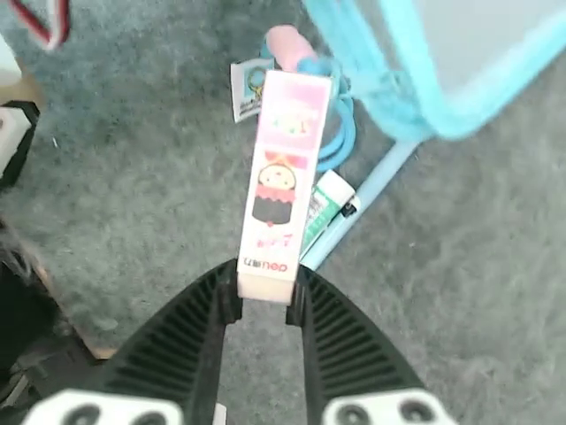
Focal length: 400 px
Prompt: Camera-to-pixel (350, 196) range (m)? Number only.
Response: 0.225

Prompt: So how far away from us is pixel (222, 162) in this picture (m)? Number only.
Response: 0.226

Prompt: Estimate depth: pixel (451, 234). Use m. Number only.
Response: 0.246

Prompt: Give me the range from the camera to pixel (463, 348). Use m. Number only.
Response: 0.261

Prompt: Length of the straight line joining pixel (451, 234) and pixel (222, 162) (m)? Number only.
Response: 0.145

